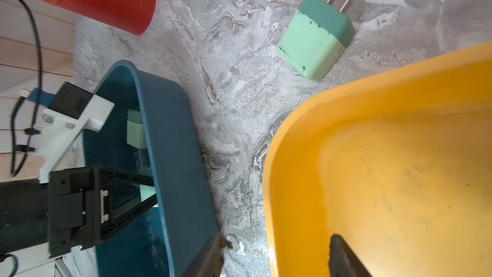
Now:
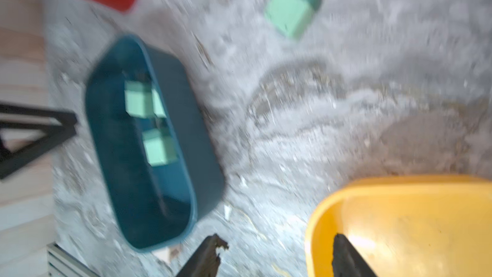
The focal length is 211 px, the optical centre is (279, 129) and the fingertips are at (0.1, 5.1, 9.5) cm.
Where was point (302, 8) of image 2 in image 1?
[326, 41]
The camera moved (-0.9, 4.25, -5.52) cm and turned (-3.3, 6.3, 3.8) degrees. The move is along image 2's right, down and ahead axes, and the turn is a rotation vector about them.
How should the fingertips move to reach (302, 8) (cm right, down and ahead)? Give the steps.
Match in image 1: (326, 41)
Lens distortion: small, but non-square pixels can throw off triangulation
Depth ≈ 20.2 cm
Right of the camera ≈ 2.2 cm
Down from the camera ≈ -10.8 cm
Offset = (right, down, depth) − fingertips = (2.2, -10.8, 20.2) − (0.1, 5.1, 9.5) = (2.1, -15.9, 10.7) cm
Is that point where the fingertips would close? no
